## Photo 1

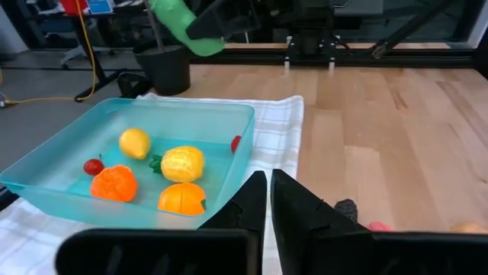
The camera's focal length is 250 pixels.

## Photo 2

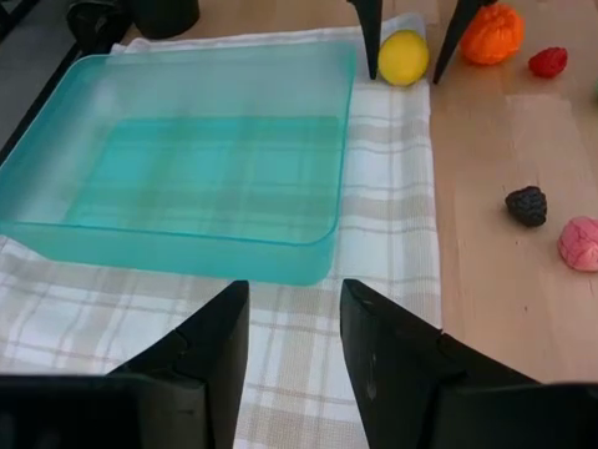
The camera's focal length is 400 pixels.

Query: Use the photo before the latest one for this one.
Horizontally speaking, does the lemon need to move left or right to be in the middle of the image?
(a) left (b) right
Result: b
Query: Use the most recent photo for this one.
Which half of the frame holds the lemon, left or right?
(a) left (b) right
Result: b
